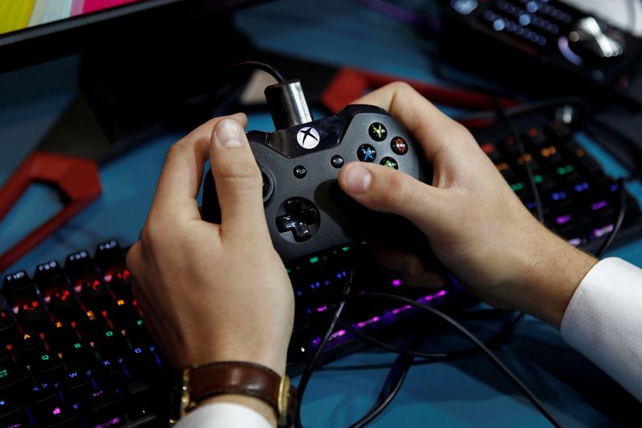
Q1. Depth to the black game controller @ column 317, row 172, please. Measure in millimetres.
A1. It's roughly 677 mm from the lens.

Q2. How far away from the viewer does the spot at pixel column 335, row 191 sit, in millimetres?
A2. It's roughly 677 mm from the lens.

Q3. Give the depth of the spot at pixel column 205, row 327 relative to the camera. Measure in millimetres.
A3. Close to 614 mm.

Q4. Along the viewing direction, how far away is the spot at pixel column 433, row 167, in millimetres?
A4. Its depth is about 707 mm.

Q5. Where along the depth axis is the spot at pixel column 234, row 364, counting from the camera, in millimetres?
A5. Roughly 599 mm from the viewpoint.

